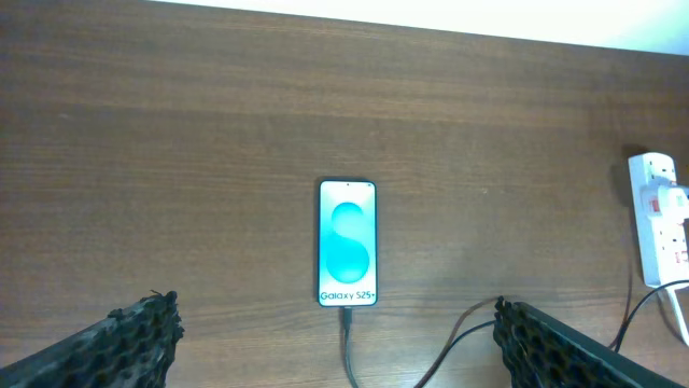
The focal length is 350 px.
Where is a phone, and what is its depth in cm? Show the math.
Position in the image: (348, 211)
Endpoints: (347, 180), (347, 305)
Apparent size = 305 - 180 = 125 px
Real size: about 15.8 cm
Depth = focal length * real size / apparent size = 350 * 15.8 / 125 = 44.2 cm
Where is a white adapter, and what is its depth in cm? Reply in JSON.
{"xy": [661, 201], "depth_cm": 49.9}
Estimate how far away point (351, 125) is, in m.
0.483
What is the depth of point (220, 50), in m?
0.464
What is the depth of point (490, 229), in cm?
49.8
